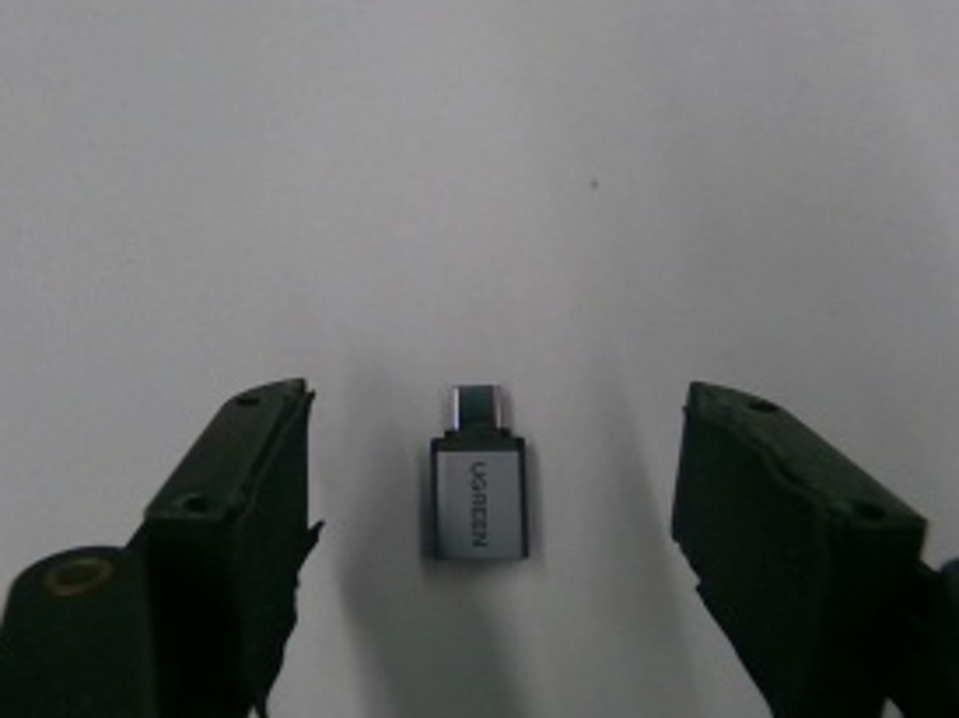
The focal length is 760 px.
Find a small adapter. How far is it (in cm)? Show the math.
Pixel: (477, 492)
Opposite edges: (479, 387), (479, 558)
Apparent size = 558 − 387 = 171 px
Physical size ≈ 2.7 cm
Depth = focal length × physical size ÷ apparent size = 760 × 2.7 ÷ 171 = 12.0 cm
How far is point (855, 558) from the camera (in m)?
0.064
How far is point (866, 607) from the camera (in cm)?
6.6
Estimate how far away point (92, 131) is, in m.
0.138
